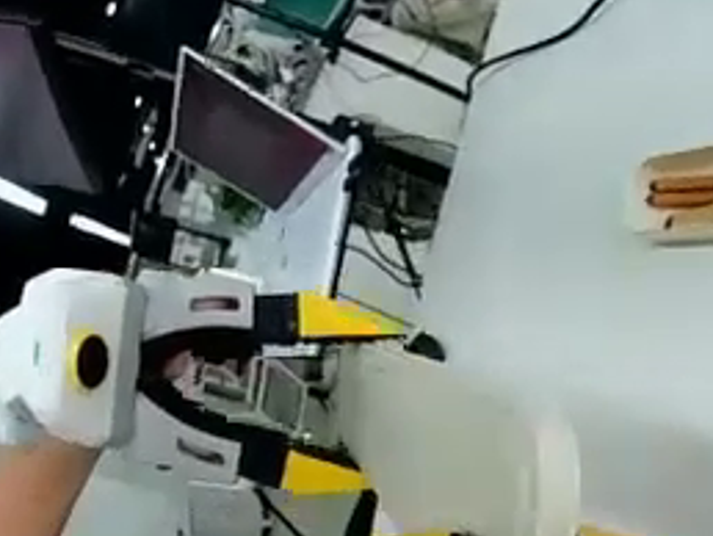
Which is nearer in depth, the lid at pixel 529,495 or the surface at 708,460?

lid at pixel 529,495

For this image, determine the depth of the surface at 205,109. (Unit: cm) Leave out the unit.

76.5

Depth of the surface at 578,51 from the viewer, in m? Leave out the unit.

0.492

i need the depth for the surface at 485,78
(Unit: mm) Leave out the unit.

689

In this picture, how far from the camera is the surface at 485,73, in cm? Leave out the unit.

69.5

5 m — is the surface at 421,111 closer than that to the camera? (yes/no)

yes

